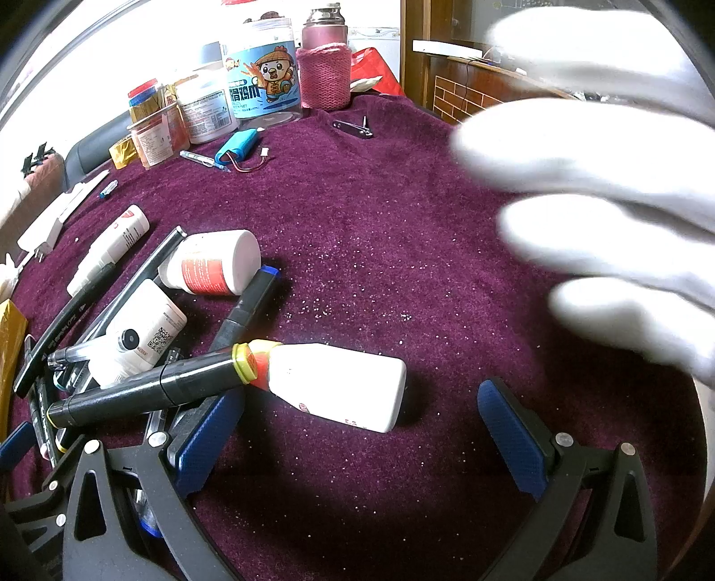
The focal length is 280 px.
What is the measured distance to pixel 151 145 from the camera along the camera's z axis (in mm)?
249

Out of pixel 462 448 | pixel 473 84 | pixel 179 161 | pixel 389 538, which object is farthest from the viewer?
pixel 473 84

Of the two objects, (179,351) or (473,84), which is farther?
(473,84)

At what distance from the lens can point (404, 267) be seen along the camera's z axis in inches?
5.96

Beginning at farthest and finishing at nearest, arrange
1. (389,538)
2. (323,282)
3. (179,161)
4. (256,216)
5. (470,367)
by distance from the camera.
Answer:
1. (179,161)
2. (256,216)
3. (323,282)
4. (470,367)
5. (389,538)

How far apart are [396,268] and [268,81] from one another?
0.302 m

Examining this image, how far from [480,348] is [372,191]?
0.139m

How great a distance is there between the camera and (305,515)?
8.0 centimetres

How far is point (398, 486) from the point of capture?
88 millimetres

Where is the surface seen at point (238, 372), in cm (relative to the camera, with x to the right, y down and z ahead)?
(-4.2, 2.4, 8.7)

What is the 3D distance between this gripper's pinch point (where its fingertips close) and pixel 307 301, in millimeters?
47

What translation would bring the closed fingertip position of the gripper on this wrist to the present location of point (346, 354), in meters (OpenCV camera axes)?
(-0.006, -0.019, -0.035)

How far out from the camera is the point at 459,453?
0.308ft

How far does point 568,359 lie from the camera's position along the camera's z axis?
0.362 feet

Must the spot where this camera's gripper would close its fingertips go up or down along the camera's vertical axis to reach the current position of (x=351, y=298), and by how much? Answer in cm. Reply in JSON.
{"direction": "up", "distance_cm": 3.9}

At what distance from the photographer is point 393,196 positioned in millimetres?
191

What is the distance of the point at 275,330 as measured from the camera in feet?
0.423

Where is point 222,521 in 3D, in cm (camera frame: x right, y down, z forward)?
(-5.6, 8.9, 7.6)

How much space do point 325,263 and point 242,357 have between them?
0.262ft

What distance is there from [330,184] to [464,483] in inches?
8.38

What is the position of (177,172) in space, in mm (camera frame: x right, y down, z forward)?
(-222, -160, 255)

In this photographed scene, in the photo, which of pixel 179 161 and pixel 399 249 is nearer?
pixel 399 249

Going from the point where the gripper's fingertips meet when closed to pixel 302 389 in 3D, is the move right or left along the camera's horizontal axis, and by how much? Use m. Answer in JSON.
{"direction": "left", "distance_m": 0.021}

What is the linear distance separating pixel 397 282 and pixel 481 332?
5.1cm

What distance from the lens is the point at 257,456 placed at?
0.094 m

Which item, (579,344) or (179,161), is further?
(179,161)

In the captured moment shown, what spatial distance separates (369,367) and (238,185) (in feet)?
0.688
